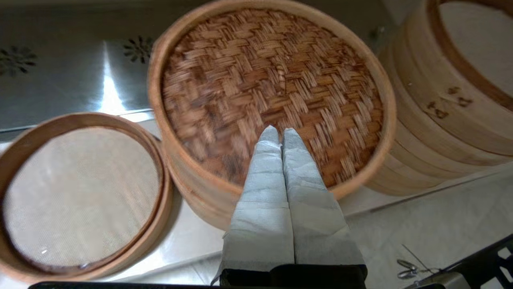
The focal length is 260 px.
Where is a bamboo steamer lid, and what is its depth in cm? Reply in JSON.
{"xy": [259, 64], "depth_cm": 29.0}
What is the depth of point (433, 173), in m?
0.411
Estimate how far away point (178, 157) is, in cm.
24.5
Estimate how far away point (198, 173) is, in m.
0.236
